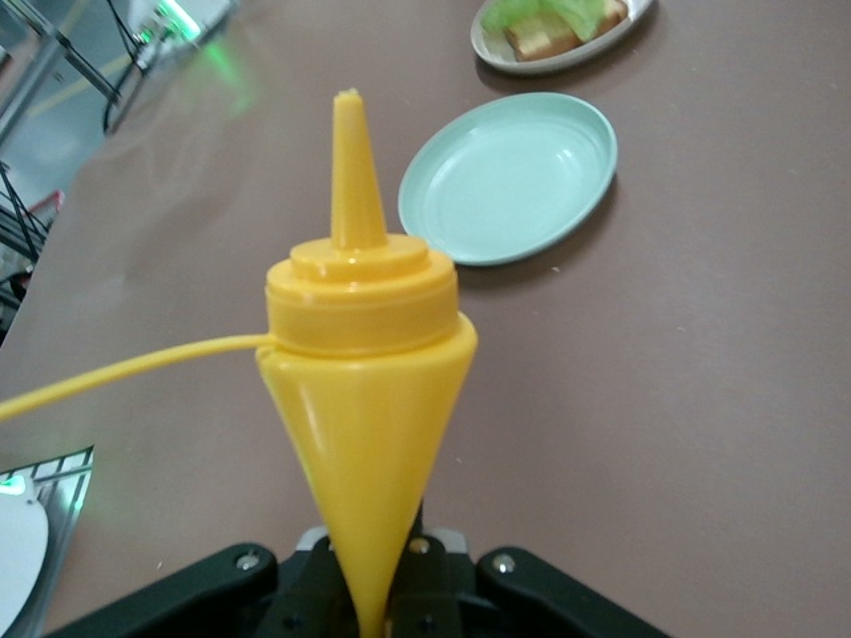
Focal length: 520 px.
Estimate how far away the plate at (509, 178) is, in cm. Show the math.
Physical size ≈ 19.7 cm
Opposite edges: (405, 230), (611, 128)
Size in the image = √((611 − 405)² + (230 − 128)²) = 230 px
Depth = focal length × physical size ÷ size in the image = 520 × 19.7 ÷ 230 = 44.5 cm
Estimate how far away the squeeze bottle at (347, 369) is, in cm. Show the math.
Physical size ≈ 4.3 cm
Opposite edges: (273, 398), (469, 323)
Size in the image = √((469 − 273)² + (398 − 323)²) = 210 px
Depth = focal length × physical size ÷ size in the image = 520 × 4.3 ÷ 210 = 10.6 cm
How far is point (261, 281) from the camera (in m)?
0.555
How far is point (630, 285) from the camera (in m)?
0.379
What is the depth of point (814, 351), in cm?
30.8
